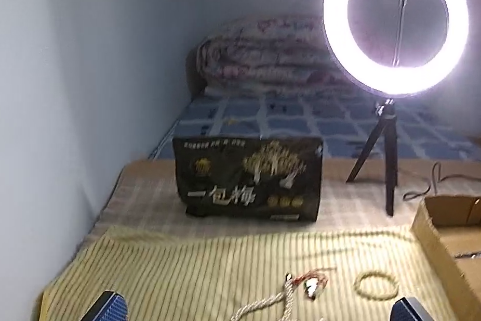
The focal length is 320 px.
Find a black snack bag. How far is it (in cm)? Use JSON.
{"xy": [270, 179], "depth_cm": 51.1}
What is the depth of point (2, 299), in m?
0.300
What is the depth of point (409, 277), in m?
0.421
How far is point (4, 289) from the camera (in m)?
0.307
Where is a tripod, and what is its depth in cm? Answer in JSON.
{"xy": [385, 125], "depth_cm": 52.7}
